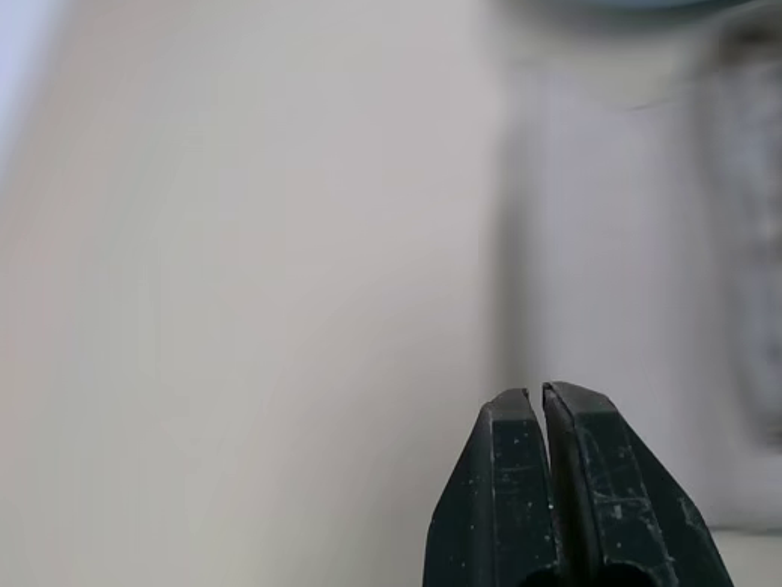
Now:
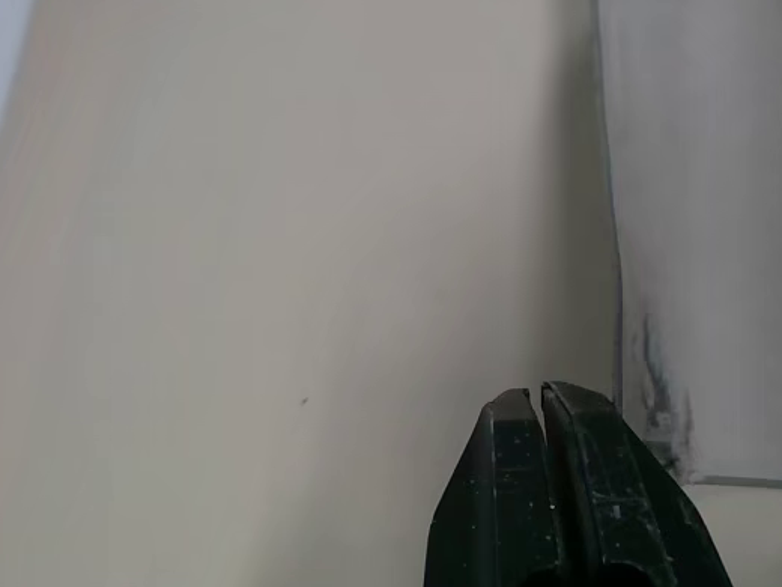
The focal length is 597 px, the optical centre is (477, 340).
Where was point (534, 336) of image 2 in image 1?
hidden
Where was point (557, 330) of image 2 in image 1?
hidden
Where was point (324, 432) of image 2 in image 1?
[346, 486]
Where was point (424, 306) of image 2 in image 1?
[436, 379]
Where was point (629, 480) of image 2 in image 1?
on the gripper
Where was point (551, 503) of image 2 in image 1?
on the gripper
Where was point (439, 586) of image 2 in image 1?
on the gripper
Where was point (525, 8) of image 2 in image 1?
[515, 152]
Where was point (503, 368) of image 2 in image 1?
hidden
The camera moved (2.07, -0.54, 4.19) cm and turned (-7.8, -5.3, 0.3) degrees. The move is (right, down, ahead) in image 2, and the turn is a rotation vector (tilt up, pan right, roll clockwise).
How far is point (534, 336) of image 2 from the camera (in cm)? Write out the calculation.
Match in image 1: hidden, so can't triangulate
Depth ≈ 15.3 cm
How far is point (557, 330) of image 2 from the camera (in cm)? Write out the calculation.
Match in image 1: hidden, so can't triangulate
Depth ≈ 14.9 cm
